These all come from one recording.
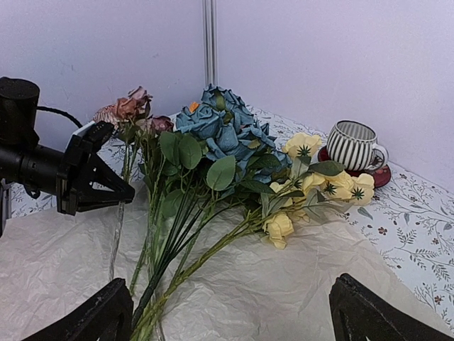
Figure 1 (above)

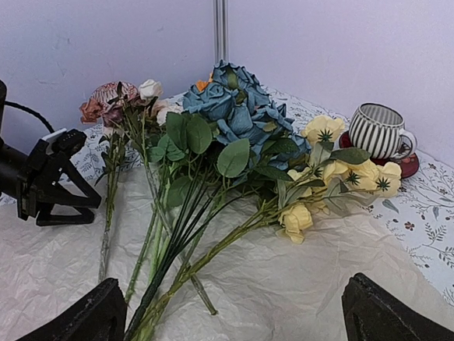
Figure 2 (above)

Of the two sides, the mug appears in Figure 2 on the right.
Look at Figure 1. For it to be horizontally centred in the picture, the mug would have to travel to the left.
